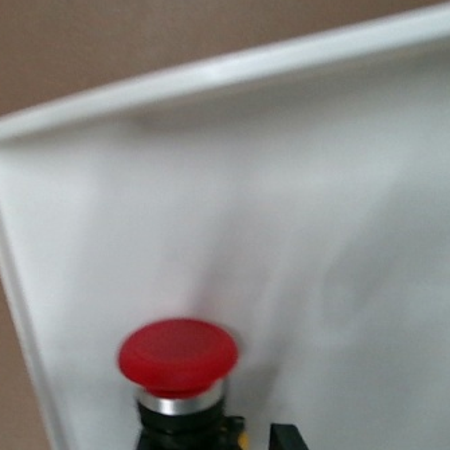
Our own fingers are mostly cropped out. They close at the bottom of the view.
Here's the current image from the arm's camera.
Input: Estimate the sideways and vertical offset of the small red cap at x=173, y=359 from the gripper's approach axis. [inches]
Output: right 0.7 inches, up 0.8 inches
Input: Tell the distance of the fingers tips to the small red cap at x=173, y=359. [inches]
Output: ~1.2 inches
